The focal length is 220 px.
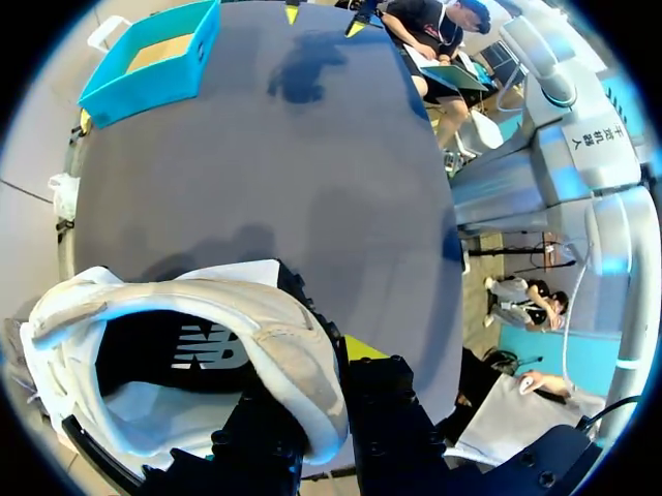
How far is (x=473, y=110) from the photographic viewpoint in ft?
3.713

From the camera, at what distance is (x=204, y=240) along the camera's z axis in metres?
0.343

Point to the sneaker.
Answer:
[198,309]

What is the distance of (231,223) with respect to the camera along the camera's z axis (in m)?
0.359

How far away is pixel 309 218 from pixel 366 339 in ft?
0.893

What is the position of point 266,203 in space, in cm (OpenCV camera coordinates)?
(-11.4, -9.1, 38.0)

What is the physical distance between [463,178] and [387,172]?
0.535m

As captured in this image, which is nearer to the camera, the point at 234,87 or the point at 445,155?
the point at 234,87

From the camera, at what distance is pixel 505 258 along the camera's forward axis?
1.784m

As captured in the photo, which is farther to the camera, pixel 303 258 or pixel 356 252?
pixel 356 252

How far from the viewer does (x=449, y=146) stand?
4.693 feet

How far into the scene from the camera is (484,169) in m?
0.653

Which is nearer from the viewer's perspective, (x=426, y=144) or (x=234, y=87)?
(x=234, y=87)

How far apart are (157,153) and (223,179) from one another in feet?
0.577

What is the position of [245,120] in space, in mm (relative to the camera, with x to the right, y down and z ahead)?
(-173, -276, 370)

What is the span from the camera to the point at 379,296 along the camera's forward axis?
0.442 meters

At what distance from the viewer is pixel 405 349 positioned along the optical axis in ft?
1.511

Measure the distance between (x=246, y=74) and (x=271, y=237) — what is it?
1.360 feet
